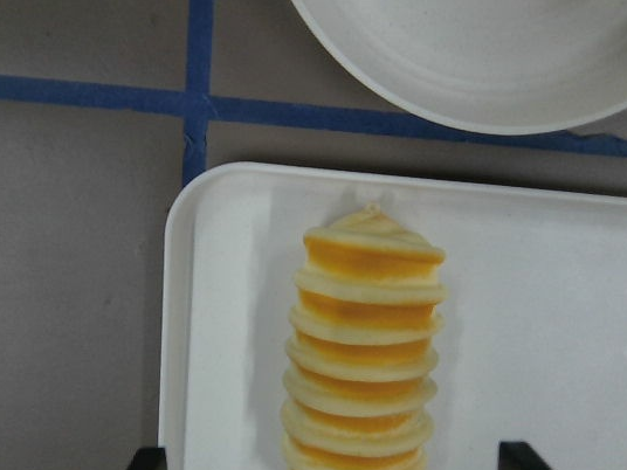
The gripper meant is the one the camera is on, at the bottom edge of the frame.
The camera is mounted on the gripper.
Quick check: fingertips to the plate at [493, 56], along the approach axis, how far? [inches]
Something like 2.7 inches.
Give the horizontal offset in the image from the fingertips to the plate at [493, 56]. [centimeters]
6.8 centimeters to the right to line up with the plate at [493, 56].
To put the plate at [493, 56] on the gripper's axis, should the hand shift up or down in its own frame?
In the end effector's frame, pointing straight at the plate at [493, 56] requires the gripper to move up.
